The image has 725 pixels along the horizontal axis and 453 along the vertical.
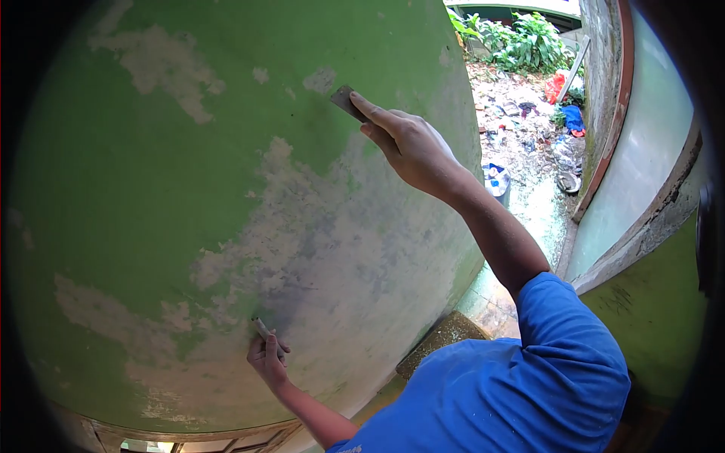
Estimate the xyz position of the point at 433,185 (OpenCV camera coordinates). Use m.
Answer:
(0.082, -0.059, 0.247)

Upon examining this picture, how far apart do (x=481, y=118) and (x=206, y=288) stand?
9.831ft

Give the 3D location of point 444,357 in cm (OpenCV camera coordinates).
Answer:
(16.8, 23.8, 39.5)

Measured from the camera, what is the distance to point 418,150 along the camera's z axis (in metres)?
0.234

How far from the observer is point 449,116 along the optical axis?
450mm

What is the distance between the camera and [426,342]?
4.232 feet

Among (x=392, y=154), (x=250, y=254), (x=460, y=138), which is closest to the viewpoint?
(x=392, y=154)

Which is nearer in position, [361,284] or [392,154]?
[392,154]

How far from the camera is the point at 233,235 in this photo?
0.272 m

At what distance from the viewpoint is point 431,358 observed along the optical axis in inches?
16.25

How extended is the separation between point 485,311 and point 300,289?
155.2 centimetres

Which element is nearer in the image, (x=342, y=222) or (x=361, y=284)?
(x=342, y=222)

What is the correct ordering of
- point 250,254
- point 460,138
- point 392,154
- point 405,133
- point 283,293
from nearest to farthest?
point 405,133 → point 392,154 → point 250,254 → point 283,293 → point 460,138

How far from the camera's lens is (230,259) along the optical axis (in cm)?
28.3

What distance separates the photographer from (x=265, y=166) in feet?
0.860

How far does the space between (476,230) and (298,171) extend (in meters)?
0.251

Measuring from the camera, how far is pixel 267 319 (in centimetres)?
38.3

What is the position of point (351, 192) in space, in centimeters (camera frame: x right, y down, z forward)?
(-1.4, -7.6, 38.3)

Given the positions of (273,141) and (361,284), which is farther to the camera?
(361,284)

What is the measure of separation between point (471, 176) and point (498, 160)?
220.1 centimetres

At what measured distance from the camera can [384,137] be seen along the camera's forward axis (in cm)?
25.3

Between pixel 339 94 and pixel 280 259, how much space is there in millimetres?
254

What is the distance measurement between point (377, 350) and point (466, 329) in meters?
0.678
